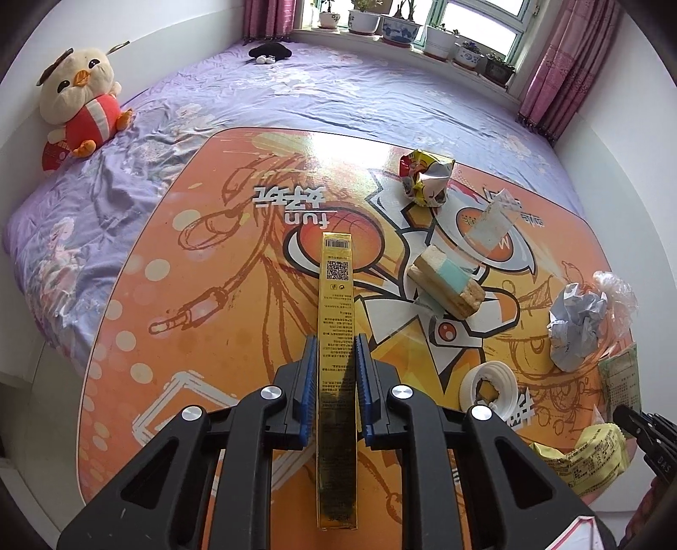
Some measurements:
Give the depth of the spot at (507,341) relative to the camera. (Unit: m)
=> 0.149 m
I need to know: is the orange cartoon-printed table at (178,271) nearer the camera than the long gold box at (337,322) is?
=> No
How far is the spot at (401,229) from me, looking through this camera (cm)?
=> 18.5 cm
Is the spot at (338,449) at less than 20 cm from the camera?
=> Yes
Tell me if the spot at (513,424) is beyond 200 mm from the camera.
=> No
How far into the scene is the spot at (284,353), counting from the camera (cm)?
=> 13.0 cm
